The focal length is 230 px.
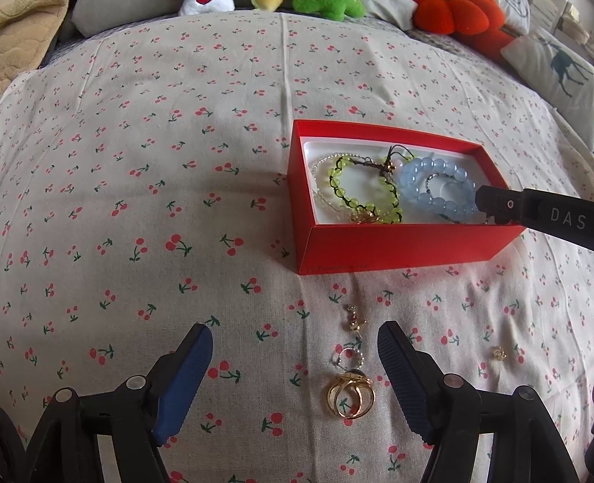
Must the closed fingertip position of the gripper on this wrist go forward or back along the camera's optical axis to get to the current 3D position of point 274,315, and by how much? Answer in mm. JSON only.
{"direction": "forward", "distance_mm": 32}

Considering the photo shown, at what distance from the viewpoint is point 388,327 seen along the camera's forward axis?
0.332 feet

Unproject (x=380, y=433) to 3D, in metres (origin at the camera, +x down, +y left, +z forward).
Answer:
(0.112, -0.050, 0.135)

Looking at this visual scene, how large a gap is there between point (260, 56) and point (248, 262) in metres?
0.29

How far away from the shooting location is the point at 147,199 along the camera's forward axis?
0.613ft

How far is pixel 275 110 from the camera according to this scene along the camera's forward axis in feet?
0.84

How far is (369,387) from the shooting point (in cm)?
15.0

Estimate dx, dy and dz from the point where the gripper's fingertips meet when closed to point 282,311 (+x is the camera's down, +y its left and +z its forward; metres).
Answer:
(0.002, 0.009, 0.034)

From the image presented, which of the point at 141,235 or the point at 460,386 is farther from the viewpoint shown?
the point at 141,235

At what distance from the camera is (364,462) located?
0.406ft

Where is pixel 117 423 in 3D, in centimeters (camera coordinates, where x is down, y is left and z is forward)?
(4.6, 4.9, 5.1)

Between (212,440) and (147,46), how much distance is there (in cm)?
46.7

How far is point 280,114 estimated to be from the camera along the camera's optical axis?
253 mm

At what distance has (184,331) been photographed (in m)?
0.15

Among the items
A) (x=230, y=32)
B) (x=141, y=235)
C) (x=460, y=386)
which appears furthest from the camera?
(x=230, y=32)

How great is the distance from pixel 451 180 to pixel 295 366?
190 millimetres

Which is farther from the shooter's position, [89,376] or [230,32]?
[230,32]

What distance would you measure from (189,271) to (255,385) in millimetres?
82

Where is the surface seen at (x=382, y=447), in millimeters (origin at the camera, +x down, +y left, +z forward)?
(120, -52, 130)

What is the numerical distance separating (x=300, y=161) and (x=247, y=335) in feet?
0.36

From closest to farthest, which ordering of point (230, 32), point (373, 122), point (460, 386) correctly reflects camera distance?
point (460, 386), point (373, 122), point (230, 32)

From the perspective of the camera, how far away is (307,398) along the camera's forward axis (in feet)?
0.47

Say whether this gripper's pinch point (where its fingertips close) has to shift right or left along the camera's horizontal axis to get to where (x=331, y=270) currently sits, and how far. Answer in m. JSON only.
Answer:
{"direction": "right", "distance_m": 0.023}

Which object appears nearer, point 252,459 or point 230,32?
point 252,459

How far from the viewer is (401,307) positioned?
0.18 m

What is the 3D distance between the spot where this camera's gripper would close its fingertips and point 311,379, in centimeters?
4.6

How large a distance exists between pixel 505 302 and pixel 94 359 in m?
0.32
